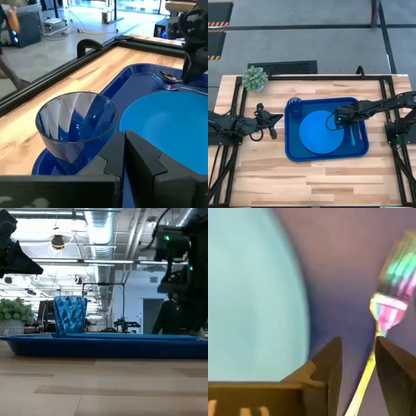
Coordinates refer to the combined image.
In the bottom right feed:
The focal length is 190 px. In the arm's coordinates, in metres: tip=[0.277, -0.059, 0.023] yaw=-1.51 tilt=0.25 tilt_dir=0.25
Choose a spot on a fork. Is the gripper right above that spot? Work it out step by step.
Fork: at (403, 271)
Where the gripper would land: (356, 333)
Offset right in the image ≈ 0.033 m
Offset up in the image ≈ 0.046 m
Image right, in the arm's axes = (cos(yaw), sin(yaw)) = (cos(-1.51), sin(-1.51)) = (0.061, -0.998)
Image up, in the arm's axes = (-sin(yaw), cos(yaw)) = (0.998, 0.061)
Move = offset right × image right + offset up × image up = 0.033 × (0.061, -0.998) + 0.046 × (0.998, 0.061) = (0.048, -0.030) m
Target = tip + move = (0.277, -0.059) + (0.048, -0.030) = (0.325, -0.089) m
Distance to move = √(0.048² + (-0.030)²) = 0.057 m
Lined up (within 0.02 m)? 0.057 ≥ 0.02, so no
